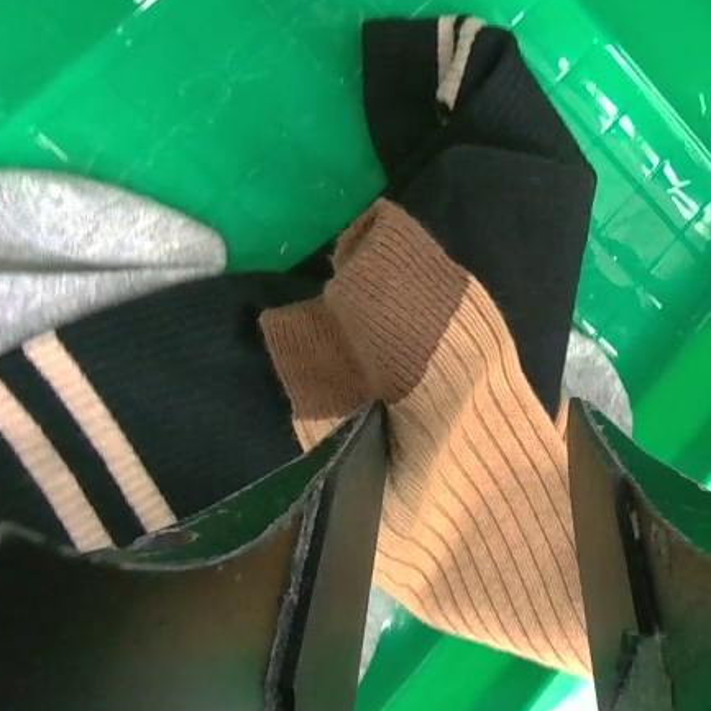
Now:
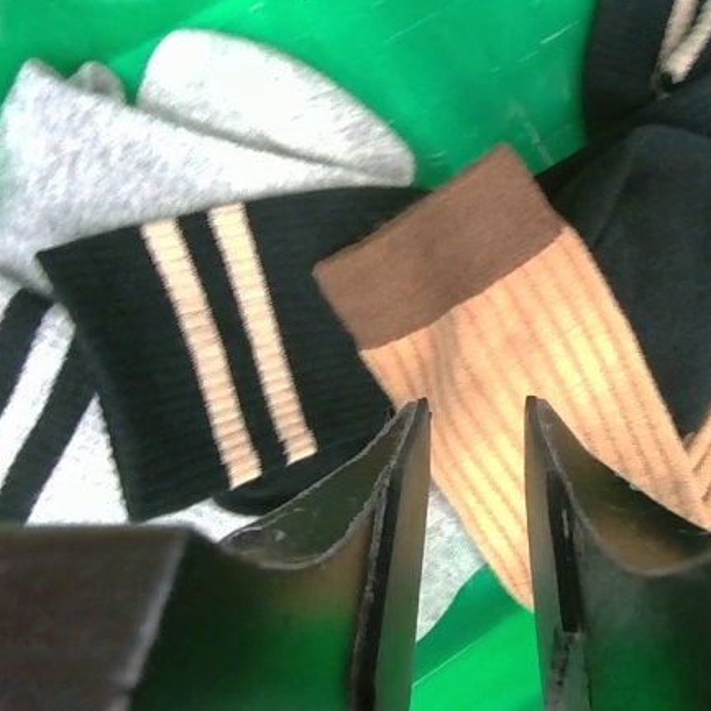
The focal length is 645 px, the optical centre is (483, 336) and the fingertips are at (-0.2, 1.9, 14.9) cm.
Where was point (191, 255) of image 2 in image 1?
[13, 393]
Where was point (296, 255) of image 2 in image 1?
[124, 365]
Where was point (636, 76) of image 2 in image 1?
[416, 110]
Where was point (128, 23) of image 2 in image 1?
out of view
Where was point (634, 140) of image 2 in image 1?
[438, 165]
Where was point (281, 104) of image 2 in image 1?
[71, 223]
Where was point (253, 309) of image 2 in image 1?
[95, 427]
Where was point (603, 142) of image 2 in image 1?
[405, 176]
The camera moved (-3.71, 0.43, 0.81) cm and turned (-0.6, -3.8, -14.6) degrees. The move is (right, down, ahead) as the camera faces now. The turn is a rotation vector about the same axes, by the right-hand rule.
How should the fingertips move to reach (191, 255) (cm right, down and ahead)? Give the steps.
Match in image 1: (13, 393)
Lens distortion: small
With the camera's turn undone = (13, 393) rotated by (0.6, 3.8, 14.6) degrees = (77, 274)
Parallax in x = 77 - 191 = -114 px
Pixels from centre = 77 - 483 = -406 px
Depth = (focal length * move right - pixels from centre * move ahead) / parallax = (645 * (-3.71) - (-406) * 0.81) / (-114) = (-2392.95 - (-328.86)) / (-114) = -2064.09 / (-114) = 18.1 cm
Right of the camera = (x - centre x) * depth / focal length = (191 - 483) * 18.1 / 645 = -8.2 cm
Down from the camera = (y - centre y) * depth / focal length = (255 - 336) * 18.1 / 645 = -2.3 cm
From the fingertips = (right, down, depth) - fingertips = (-8.2, -2.3, 18.1) - (-0.2, 1.9, 14.9) = (-8.0, -4.2, 3.2) cm
Between the fingers? no
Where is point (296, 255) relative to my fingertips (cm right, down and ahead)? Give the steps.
Match in image 1: (124, 365)
Lens distortion: small
With the camera's turn undone = (124, 365) rotated by (0.6, 3.8, 14.6) degrees = (183, 274)
Parallax in x = 183 - 296 = -113 px
Pixels from centre = 183 - 483 = -300 px
Depth = (focal length * move right - pixels from centre * move ahead) / parallax = (645 * (-3.71) - (-300) * 0.81) / (-113) = (-2392.95 - (-243)) / (-113) = -2149.95 / (-113) = 19.0 cm
Right of the camera = (x - centre x) * depth / focal length = (296 - 483) * 19.0 / 645 = -5.5 cm
Down from the camera = (y - centre y) * depth / focal length = (255 - 336) * 19.0 / 645 = -2.4 cm
From the fingertips = (right, down, depth) - fingertips = (-5.5, -2.4, 19.0) - (-0.2, 1.9, 14.9) = (-5.3, -4.3, 4.1) cm
Between the fingers? no
